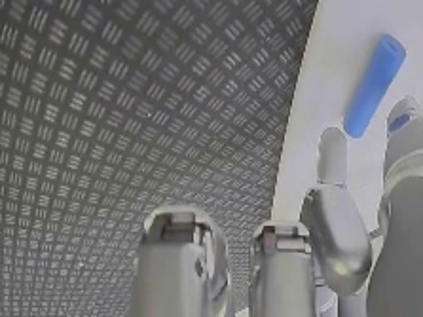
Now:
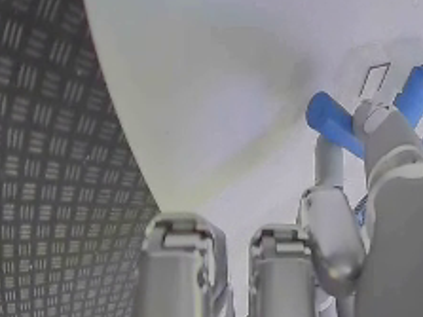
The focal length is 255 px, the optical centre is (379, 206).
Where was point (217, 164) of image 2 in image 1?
[305, 108]
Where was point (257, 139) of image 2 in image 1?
[344, 100]
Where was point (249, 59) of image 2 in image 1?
[367, 22]
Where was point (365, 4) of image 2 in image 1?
out of view
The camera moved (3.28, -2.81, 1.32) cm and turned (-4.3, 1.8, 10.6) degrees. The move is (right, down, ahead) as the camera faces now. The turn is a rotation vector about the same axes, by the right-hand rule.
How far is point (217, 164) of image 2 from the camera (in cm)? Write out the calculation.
Match in image 1: (305, 108)
Lens distortion: too large to triangulate
Estimated depth ~ 12.2 cm
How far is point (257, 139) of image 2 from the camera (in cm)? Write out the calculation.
Match in image 1: (344, 100)
Lens distortion: too large to triangulate
Estimated depth ~ 13.5 cm
